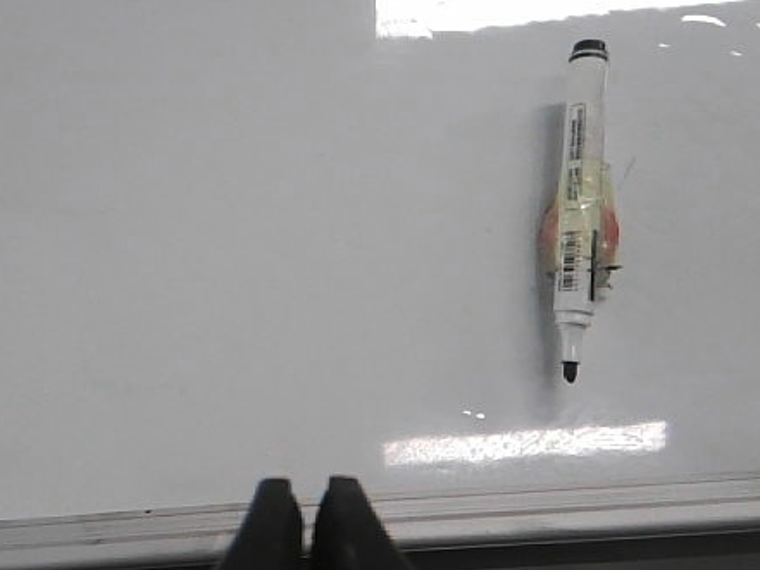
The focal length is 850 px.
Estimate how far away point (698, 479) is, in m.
0.32
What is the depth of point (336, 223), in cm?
35.2
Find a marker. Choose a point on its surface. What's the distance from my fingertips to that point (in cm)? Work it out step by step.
Where the fingertips would meet: at (304, 539), depth ≈ 11.6 cm
Marker: at (585, 229), depth ≈ 32.6 cm
Ahead = object depth - fingertip depth = 32.6 - 11.6 = 21.0 cm
Right of the fingertips ≈ 10.6 cm
Down from the fingertips ≈ -5.9 cm
Distance = √(ahead² + right² + down²) = √(21.0² + 10.6² + (-5.9)²) = 24.3 cm
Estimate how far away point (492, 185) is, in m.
0.35
